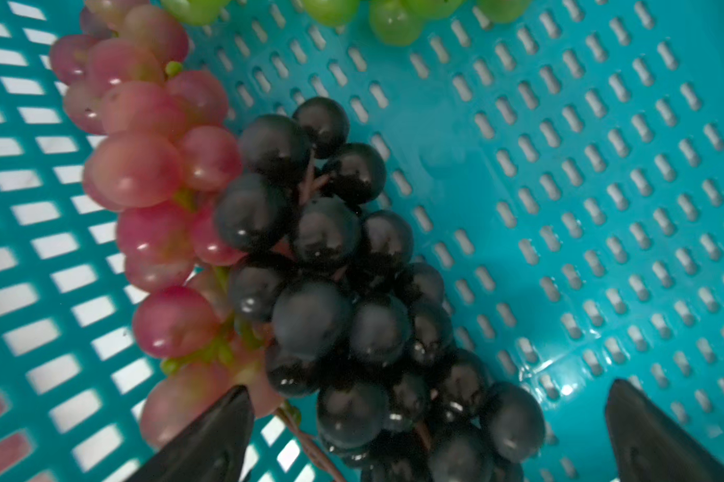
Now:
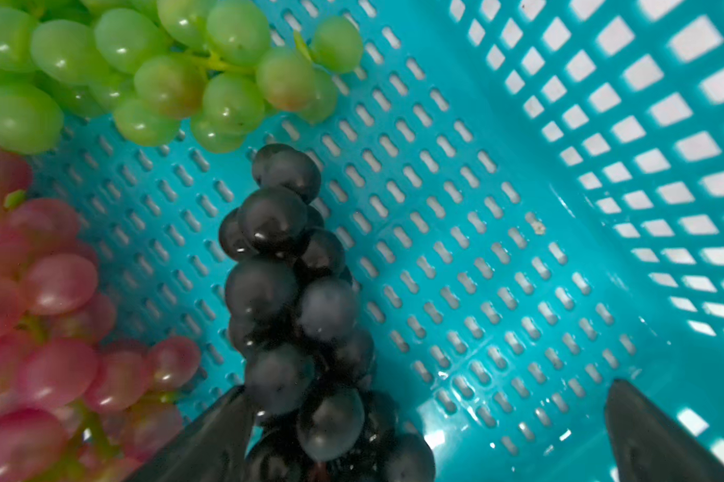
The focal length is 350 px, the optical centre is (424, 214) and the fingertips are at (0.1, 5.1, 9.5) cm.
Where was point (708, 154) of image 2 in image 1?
out of view
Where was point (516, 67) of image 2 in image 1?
out of view
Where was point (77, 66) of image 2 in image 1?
out of view
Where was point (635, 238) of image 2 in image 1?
out of view
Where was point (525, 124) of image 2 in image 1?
out of view
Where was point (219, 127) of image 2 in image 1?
[413, 6]
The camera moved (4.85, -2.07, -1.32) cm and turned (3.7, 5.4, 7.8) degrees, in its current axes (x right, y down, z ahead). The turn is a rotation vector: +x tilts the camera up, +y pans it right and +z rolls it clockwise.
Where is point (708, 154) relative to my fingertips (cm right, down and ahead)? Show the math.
Match in image 1: out of view, so can't triangulate
Estimated depth ≈ 8.4 cm
Right of the camera ≈ 6.9 cm
Down from the camera ≈ -1.3 cm
Offset = (right, down, depth) - fingertips = (6.9, -1.3, 8.4) - (0.1, 5.1, 9.5) = (6.8, -6.4, -1.1) cm
Is that point where the fingertips would close? no
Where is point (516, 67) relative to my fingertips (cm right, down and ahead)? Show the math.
Match in image 1: out of view, so can't triangulate
Estimated depth ≈ 11.9 cm
Right of the camera ≈ 3.2 cm
Down from the camera ≈ -4.6 cm
Offset = (right, down, depth) - fingertips = (3.2, -4.6, 11.9) - (0.1, 5.1, 9.5) = (3.1, -9.7, 2.4) cm
Is that point where the fingertips would close? no
